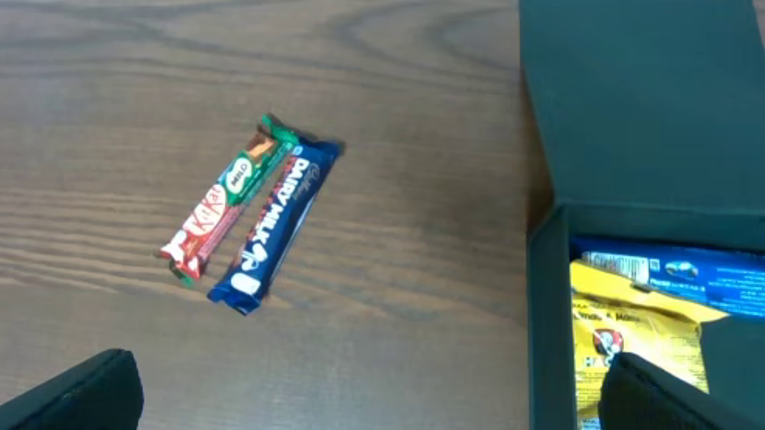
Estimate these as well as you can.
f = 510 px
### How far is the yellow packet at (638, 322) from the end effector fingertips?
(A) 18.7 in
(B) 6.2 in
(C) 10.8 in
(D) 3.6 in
C

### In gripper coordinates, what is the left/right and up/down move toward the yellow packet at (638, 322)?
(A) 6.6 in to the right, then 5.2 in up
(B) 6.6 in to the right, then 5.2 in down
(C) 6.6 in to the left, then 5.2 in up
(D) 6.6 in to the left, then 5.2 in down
B

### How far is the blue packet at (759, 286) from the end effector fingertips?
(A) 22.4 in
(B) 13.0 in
B

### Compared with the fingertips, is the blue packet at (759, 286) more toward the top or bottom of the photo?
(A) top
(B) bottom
A

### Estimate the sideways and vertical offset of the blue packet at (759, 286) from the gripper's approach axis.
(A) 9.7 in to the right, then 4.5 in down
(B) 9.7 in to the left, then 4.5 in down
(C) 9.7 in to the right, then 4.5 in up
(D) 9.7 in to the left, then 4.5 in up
A

